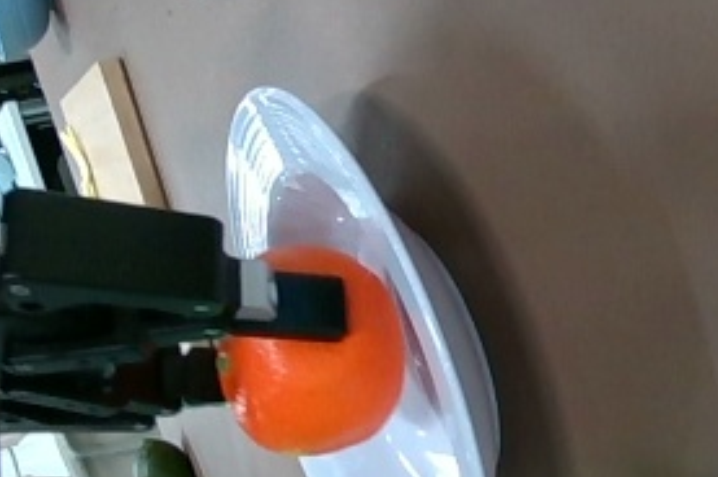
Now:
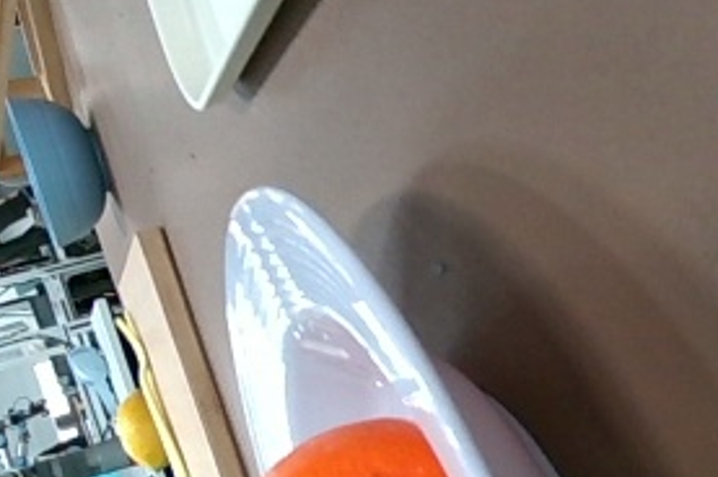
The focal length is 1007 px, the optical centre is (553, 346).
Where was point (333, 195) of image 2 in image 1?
[311, 77]
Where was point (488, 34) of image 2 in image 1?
[436, 14]
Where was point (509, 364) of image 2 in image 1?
[436, 211]
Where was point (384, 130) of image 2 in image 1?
[359, 47]
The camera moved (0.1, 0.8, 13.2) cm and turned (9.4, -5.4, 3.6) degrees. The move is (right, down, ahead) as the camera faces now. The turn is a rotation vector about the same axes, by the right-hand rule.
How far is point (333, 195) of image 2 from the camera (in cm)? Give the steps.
Match in image 1: (311, 77)
Lens distortion: small
Without the rotation = (311, 77) rotated by (-9.4, 5.4, -3.6) degrees = (404, 263)
Shift in x = 404 - 333 = 71 px
Pixels from centre = 404 - 553 = -149 px
Depth = (focal length * move right - pixels from centre * move ahead) / shift = (1007 * 0.1 - (-149) * 13.2) / 71 = (100.7 - (-1966.8)) / 71 = 2067.5 / 71 = 29.1 cm
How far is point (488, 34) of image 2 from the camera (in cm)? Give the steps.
Match in image 1: (436, 14)
Lens distortion: small
Without the rotation = (436, 14) rotated by (-9.4, 5.4, -3.6) degrees = (520, 196)
Shift in y = 196 - 34 = 162 px
Pixels from centre = 196 - 346 = -150 px
Depth = (focal length * move down - pixels from centre * move ahead) / shift = (1007 * 0.8 - (-150) * 13.2) / 162 = (805.6 - (-1980)) / 162 = 2785.6 / 162 = 17.2 cm
